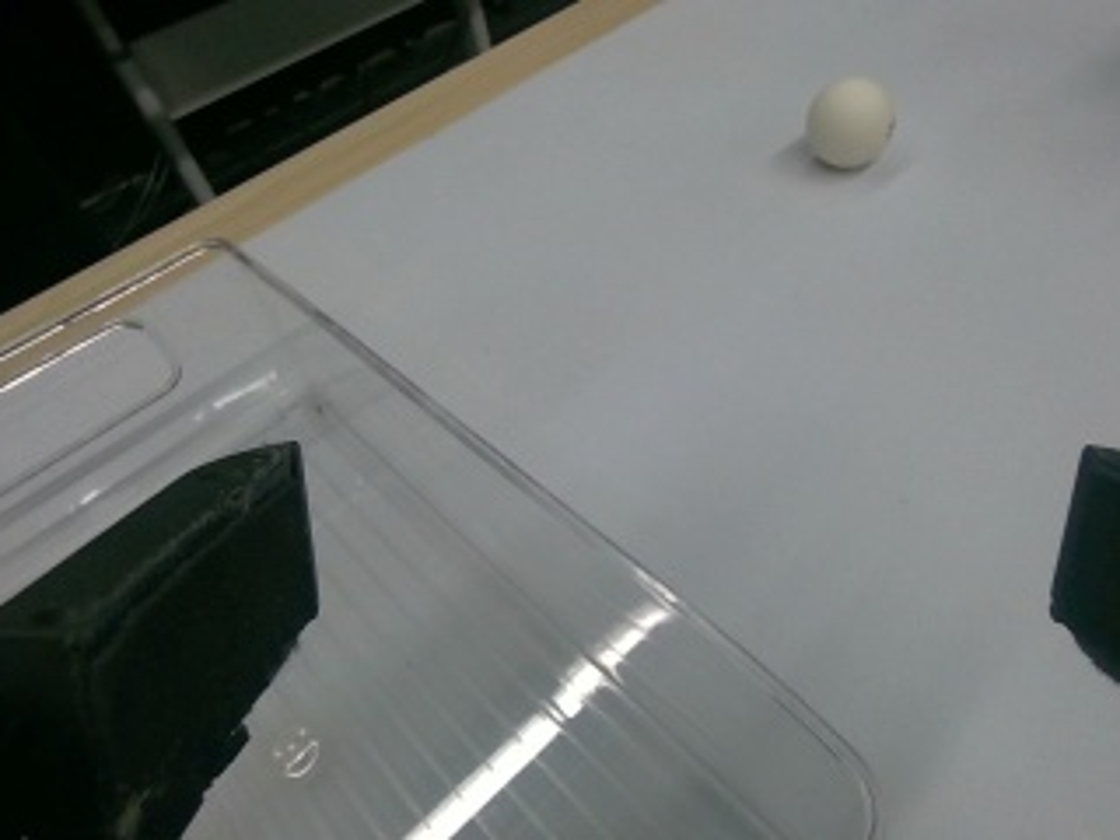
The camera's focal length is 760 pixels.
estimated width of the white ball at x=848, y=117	4 cm
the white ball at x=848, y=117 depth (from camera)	34 cm
